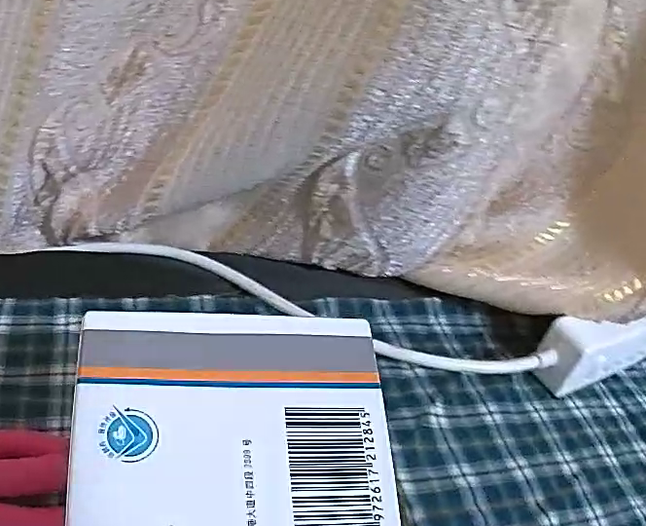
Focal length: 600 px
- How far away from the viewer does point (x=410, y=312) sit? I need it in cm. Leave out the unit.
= 39.0
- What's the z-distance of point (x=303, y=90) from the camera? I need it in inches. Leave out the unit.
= 10.9
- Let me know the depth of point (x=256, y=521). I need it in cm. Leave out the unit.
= 9.8
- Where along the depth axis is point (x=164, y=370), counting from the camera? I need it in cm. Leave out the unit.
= 11.4
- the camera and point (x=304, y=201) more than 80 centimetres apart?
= No
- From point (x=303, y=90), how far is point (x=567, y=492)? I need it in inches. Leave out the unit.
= 9.7
